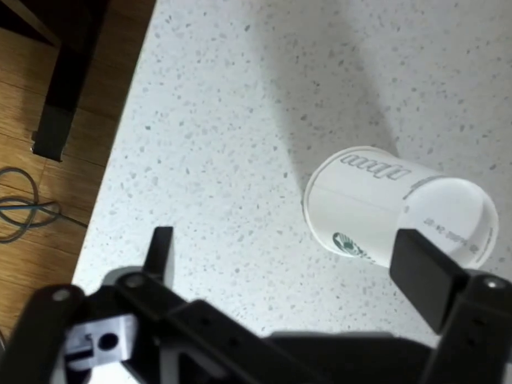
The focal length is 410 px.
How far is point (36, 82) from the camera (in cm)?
114.2
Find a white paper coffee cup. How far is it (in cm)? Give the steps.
Pixel: (373, 194)
Edges: (308, 183), (492, 249)
Span in pixels = √((492 − 308)² + (249 − 183)²) = 195 px
Actual span ≈ 11.0 cm
Distance = focal length × actual span / span in pixels = 410 × 11.0 / 195 = 23.1 cm
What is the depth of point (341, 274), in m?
0.293
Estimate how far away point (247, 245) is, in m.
0.285
